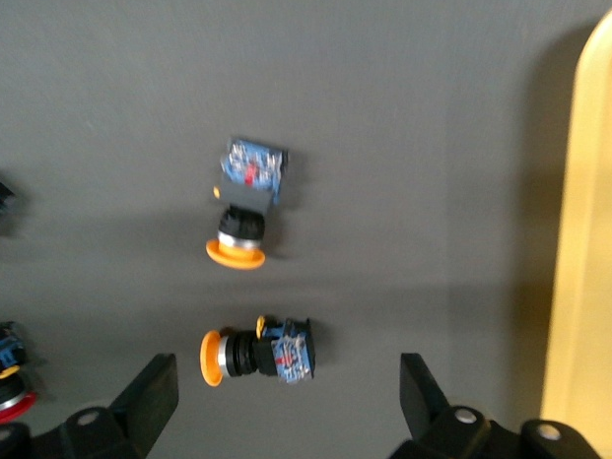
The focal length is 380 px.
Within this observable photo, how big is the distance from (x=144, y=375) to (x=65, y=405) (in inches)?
10.85

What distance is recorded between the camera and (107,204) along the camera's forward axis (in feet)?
0.891

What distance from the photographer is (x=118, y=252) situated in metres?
0.282

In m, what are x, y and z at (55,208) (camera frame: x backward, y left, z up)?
(-0.277, 0.183, 0.015)

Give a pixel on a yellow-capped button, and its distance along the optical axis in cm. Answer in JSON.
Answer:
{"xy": [259, 355], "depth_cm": 26.2}

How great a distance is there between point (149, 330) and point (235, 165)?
16.1cm

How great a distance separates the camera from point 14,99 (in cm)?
25.6

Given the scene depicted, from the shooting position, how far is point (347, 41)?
0.741 ft

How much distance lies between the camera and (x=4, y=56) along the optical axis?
24.9cm

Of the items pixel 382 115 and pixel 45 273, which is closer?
pixel 382 115

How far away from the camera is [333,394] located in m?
0.300

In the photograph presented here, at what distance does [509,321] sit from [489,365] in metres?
0.038

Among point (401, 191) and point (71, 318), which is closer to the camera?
point (401, 191)

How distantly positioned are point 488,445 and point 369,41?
0.691 feet

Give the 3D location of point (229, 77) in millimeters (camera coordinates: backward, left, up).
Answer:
(-239, 48, 95)

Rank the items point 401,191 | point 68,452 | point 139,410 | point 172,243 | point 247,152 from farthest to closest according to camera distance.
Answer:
point 172,243 > point 401,191 > point 247,152 > point 139,410 > point 68,452

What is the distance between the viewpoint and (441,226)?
25.2 centimetres

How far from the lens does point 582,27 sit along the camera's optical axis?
0.210 m
